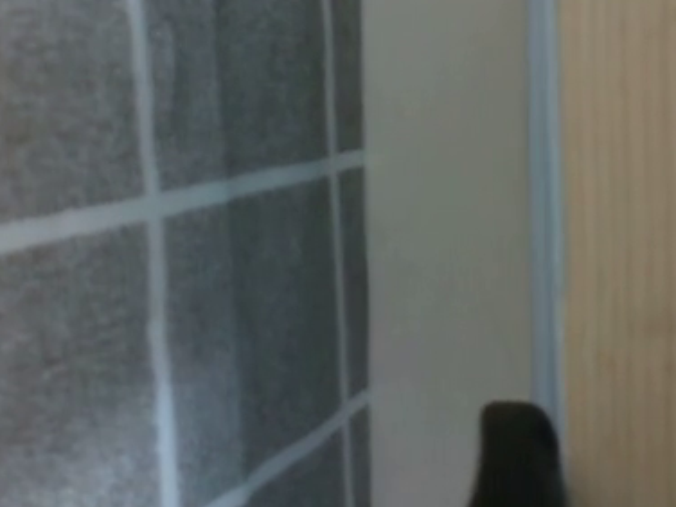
<question>Say which is more distant from the camera: the surface at (579, 326) or the surface at (410, 20). Format: JSON</question>
<answer>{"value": "surface at (410, 20)"}</answer>
<question>Need depth of the surface at (374, 33) from the camera. I need it in cm. Format: JSON</question>
<answer>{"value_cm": 16.6}</answer>
<question>Tell me the distance from the viewpoint to the surface at (356, 114). I need it in cm. Format: JSON</question>
<answer>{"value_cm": 16.7}</answer>
<question>Is the surface at (631, 243) out past 21 centimeters from the camera? Format: JSON</question>
<answer>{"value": false}</answer>
<question>Check whether the distance from the camera to the surface at (103, 90) is below 19 centimeters. Format: JSON</question>
<answer>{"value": true}</answer>
